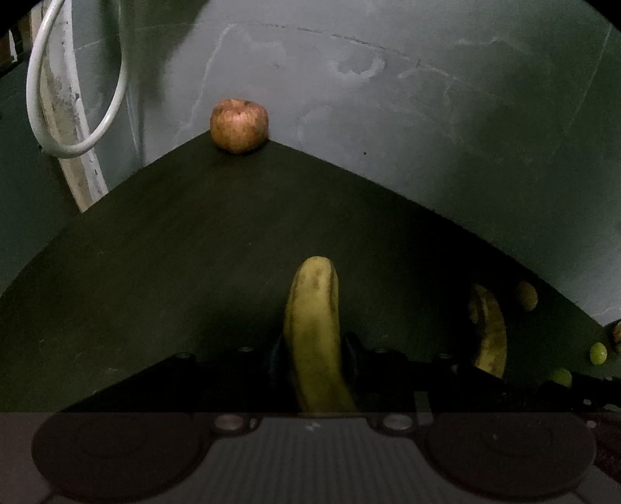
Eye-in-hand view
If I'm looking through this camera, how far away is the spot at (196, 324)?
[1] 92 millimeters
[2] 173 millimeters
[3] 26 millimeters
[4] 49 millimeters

2

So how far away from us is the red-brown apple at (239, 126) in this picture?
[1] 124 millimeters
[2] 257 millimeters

2

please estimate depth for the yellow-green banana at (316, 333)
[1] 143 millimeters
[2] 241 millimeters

1

